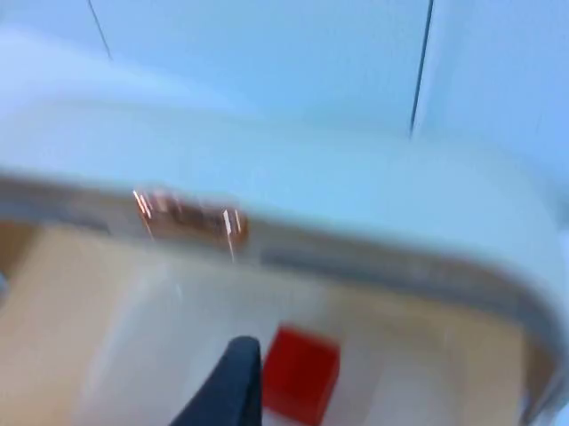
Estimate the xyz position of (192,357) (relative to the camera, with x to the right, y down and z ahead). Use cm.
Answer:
(-7.7, 11.0, 46.2)

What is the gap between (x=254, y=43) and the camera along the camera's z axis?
0.567 meters

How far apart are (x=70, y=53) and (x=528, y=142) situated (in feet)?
1.913

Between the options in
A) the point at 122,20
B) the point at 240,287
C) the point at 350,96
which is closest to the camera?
the point at 240,287

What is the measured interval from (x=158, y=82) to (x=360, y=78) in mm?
284

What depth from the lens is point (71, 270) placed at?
534mm

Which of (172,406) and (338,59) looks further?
(338,59)

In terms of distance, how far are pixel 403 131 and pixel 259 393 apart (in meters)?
0.497

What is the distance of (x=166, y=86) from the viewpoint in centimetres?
69.1

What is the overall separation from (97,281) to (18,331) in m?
0.080

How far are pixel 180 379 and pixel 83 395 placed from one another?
8.1 cm

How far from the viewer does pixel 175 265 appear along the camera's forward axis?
0.520 metres

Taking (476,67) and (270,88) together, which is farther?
(270,88)

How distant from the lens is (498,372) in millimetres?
440

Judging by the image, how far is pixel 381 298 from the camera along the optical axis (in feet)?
1.578

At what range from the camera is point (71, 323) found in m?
0.498

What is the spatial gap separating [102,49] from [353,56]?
349 mm

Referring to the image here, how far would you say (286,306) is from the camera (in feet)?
1.580

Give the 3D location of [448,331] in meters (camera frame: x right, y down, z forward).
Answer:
(0.140, 0.088, 0.463)

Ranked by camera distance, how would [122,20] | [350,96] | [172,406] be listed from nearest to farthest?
[172,406] → [350,96] → [122,20]

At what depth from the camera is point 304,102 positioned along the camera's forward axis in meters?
0.598

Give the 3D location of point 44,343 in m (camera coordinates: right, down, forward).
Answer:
(-0.213, 0.102, 0.487)

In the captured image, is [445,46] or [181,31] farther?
[181,31]
